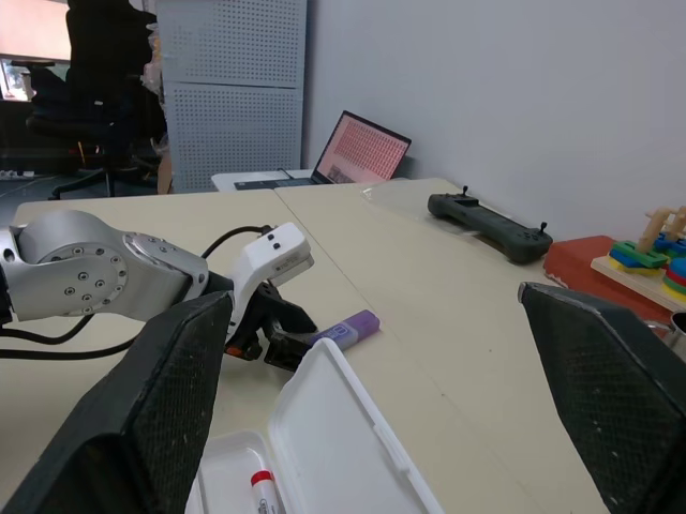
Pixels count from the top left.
pixel (293, 489) vs pixel (422, 209) nearer: Pixel (293, 489)
camera proximity pixel (527, 253) vs pixel (32, 259): Pixel (32, 259)
pixel (354, 409)/pixel (408, 383) closer to camera: Pixel (354, 409)
range to pixel (54, 244): 24 cm
